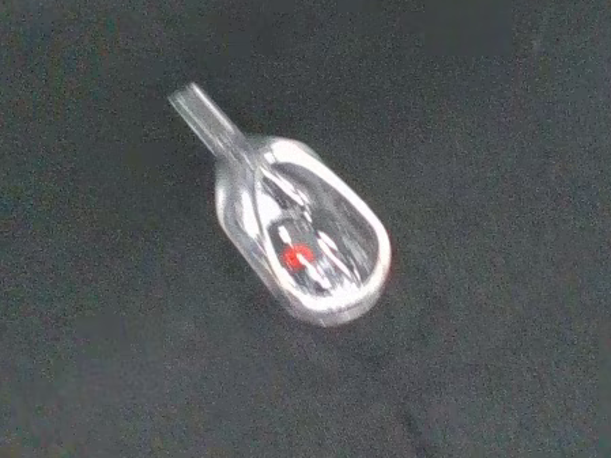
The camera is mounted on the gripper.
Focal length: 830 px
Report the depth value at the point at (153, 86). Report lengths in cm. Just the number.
30.8

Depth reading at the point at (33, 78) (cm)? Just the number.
31.4

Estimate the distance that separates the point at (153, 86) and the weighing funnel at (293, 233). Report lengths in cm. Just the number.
9.3

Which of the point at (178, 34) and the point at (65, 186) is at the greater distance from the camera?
point at (178, 34)

